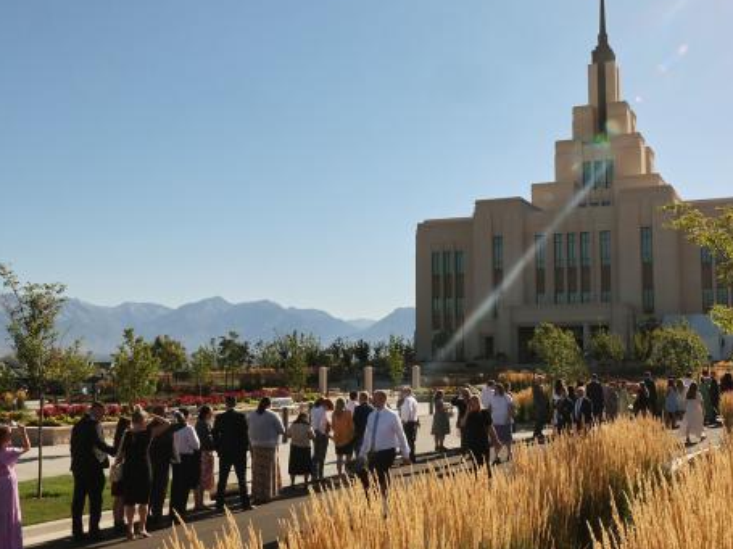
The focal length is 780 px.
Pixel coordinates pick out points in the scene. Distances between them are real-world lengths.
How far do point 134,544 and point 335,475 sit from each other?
6.13m

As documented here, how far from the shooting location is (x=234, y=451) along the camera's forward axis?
12688 mm

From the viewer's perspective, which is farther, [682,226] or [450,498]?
[682,226]

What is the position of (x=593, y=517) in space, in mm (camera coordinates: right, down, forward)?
(2038, 2183, 6773)

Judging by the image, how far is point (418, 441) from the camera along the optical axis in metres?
21.9

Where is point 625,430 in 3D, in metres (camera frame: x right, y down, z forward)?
(2.82, 1.70, 8.18)

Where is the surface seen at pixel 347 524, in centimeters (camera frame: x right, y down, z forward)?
(-8, 120, 381)

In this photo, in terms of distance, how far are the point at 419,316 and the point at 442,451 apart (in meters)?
56.8

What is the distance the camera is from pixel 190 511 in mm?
12787

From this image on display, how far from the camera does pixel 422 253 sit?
77654 millimetres

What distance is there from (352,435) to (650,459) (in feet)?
21.6

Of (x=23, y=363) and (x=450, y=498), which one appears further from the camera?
(x=23, y=363)

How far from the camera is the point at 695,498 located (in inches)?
160

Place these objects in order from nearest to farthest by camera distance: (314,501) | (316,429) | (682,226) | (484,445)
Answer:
(314,501)
(484,445)
(316,429)
(682,226)

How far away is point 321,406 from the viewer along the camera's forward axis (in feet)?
48.0

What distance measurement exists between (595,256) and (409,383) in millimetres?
25294

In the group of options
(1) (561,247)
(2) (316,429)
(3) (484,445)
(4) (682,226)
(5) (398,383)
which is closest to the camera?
(3) (484,445)

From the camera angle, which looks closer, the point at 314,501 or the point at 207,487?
the point at 314,501

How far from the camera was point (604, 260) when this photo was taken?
2737 inches

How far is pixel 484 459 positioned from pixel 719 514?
29.4 ft

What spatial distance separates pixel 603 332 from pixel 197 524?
46360 millimetres

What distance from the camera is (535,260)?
7170 cm

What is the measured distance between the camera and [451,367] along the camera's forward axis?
62.1 metres
